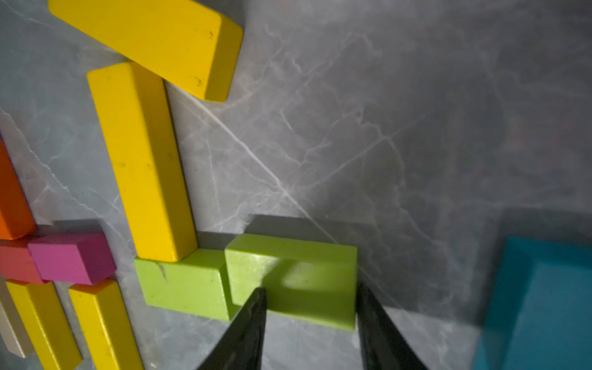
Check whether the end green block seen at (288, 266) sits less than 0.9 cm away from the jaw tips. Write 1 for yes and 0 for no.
0
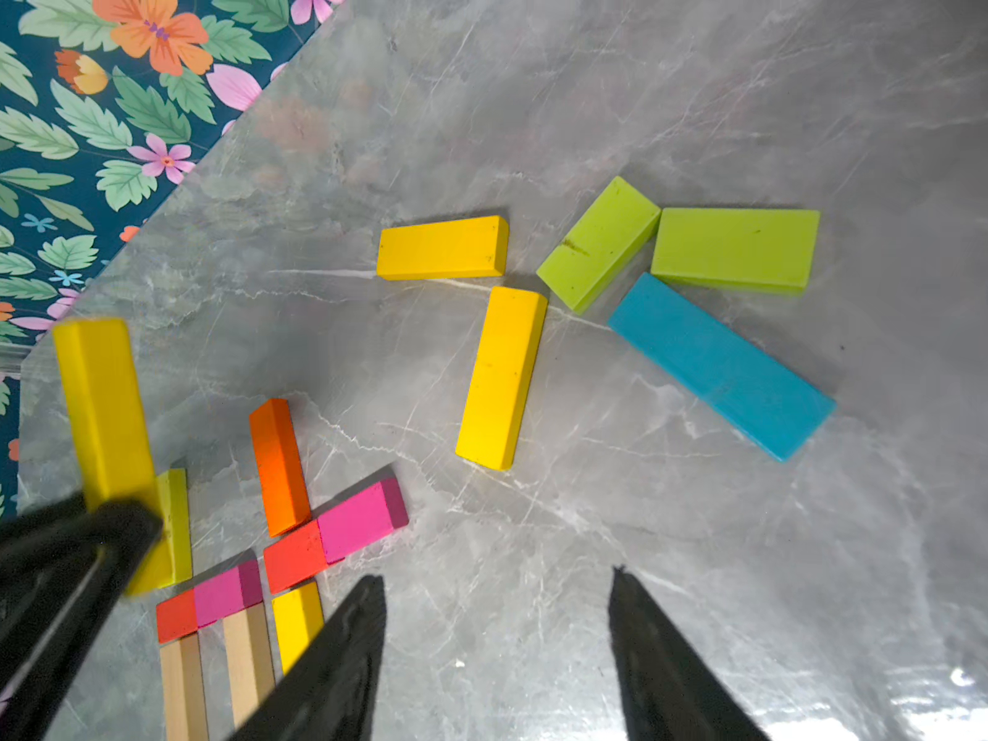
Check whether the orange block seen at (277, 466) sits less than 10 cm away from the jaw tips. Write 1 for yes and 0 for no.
0
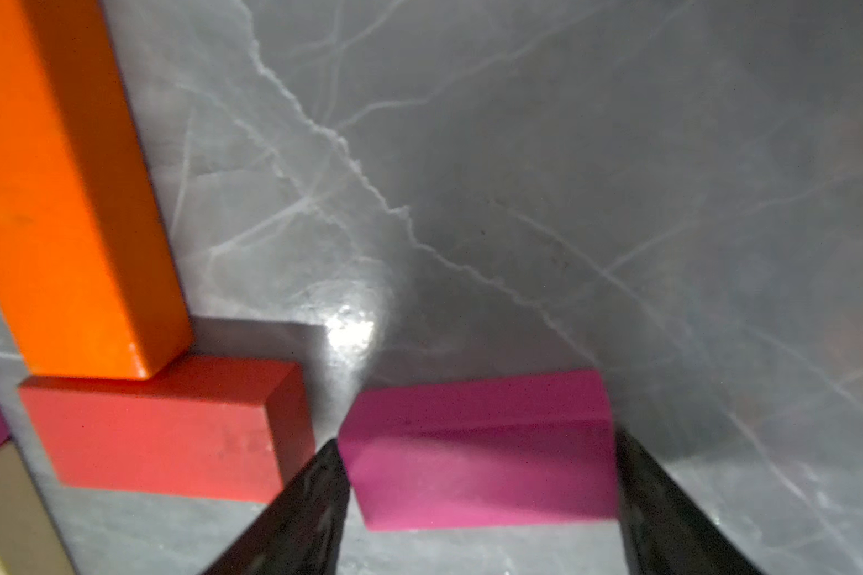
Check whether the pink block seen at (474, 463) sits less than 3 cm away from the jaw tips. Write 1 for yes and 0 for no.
1
